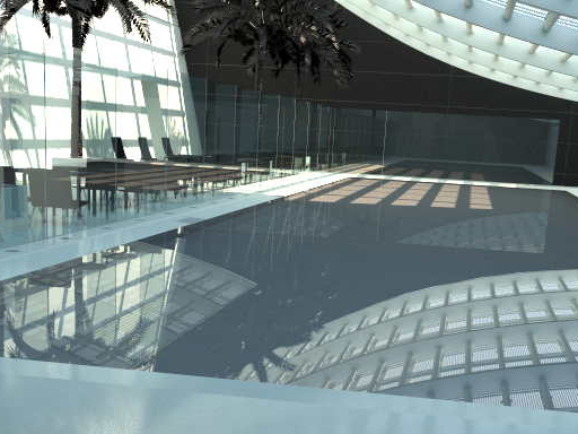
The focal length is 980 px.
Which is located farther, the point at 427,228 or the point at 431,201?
the point at 431,201

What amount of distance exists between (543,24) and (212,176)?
8.62 metres

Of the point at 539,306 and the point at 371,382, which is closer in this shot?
the point at 371,382

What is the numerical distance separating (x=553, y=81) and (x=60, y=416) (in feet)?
108

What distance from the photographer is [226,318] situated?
919 cm

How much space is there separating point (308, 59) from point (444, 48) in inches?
216

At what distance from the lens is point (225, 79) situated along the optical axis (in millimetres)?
45165

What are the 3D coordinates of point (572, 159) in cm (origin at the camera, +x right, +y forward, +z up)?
(1197, 4276, 232)

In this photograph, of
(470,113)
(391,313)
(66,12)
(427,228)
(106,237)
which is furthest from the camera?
(470,113)

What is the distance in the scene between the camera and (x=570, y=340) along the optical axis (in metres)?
8.99

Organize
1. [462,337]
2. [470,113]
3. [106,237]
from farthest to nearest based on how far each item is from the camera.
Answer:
[470,113] → [106,237] → [462,337]

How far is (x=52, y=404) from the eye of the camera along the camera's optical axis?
588 cm

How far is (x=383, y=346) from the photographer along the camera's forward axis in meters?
8.30

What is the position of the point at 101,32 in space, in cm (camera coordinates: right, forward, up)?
(-637, 3539, 610)

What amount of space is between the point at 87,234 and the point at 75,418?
9.66 metres

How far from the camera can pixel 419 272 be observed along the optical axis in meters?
13.1

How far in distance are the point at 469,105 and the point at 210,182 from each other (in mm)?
22608

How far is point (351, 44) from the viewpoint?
41204 millimetres

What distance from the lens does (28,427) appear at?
17.6 ft

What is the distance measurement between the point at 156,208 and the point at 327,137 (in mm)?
22875

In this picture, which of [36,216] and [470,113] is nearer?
[36,216]

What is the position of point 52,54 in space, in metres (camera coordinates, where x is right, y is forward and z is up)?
(-3.26, 14.32, 2.17)

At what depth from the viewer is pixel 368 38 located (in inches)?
1731
